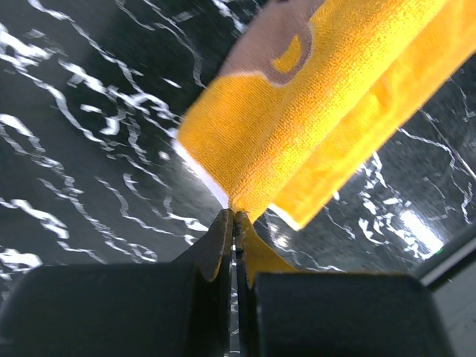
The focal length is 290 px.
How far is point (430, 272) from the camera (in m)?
0.296
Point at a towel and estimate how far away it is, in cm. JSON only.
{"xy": [321, 79], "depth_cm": 14.3}
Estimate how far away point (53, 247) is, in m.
0.267
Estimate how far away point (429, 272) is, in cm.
29.6
